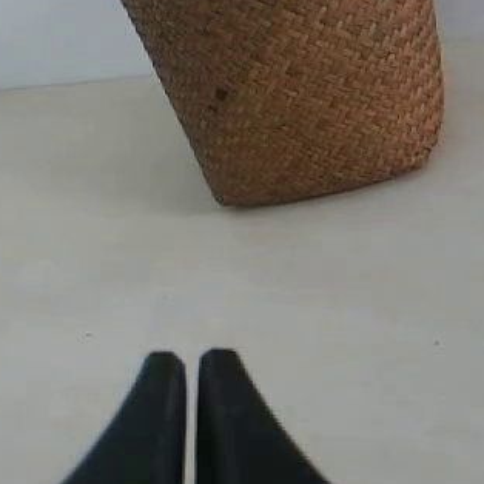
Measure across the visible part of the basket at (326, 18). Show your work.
True size ≈ 19.8 cm
Edge pixels: (143, 41), (432, 5)
Apparent size = √((432 - 143)² + (41 - 5)²) = 291 px
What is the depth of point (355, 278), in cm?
46.9
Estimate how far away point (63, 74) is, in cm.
103.6
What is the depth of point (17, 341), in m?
0.553
